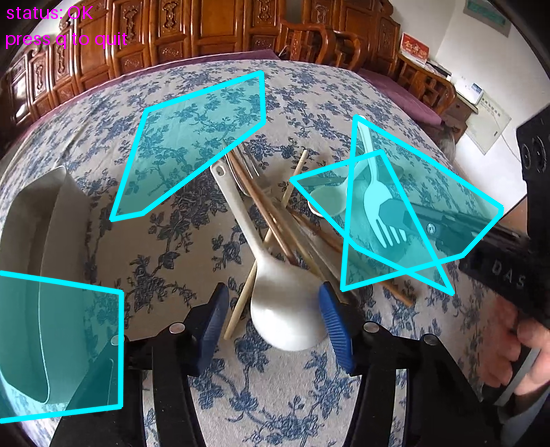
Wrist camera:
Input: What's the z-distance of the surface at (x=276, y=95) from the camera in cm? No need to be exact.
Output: Roughly 30 centimeters from the viewpoint.
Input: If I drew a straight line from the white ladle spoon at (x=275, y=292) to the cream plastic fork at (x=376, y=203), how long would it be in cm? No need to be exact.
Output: The distance is about 9 centimeters.
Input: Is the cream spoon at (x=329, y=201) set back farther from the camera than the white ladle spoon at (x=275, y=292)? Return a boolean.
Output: True
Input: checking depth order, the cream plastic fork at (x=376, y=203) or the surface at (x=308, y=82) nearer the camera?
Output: The cream plastic fork at (x=376, y=203) is in front.
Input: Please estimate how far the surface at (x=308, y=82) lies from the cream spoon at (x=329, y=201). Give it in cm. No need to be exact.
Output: About 33 centimeters apart.
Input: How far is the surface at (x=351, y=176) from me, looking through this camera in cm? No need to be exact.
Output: Maybe 21 centimeters.
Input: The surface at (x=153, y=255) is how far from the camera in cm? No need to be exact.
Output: It's about 15 centimeters away.
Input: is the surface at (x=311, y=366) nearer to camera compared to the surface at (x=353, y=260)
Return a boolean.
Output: True
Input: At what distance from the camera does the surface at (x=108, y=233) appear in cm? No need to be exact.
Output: The surface at (x=108, y=233) sits about 15 centimeters away.
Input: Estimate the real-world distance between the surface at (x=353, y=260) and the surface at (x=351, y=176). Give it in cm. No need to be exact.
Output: Straight line: 10 centimeters.
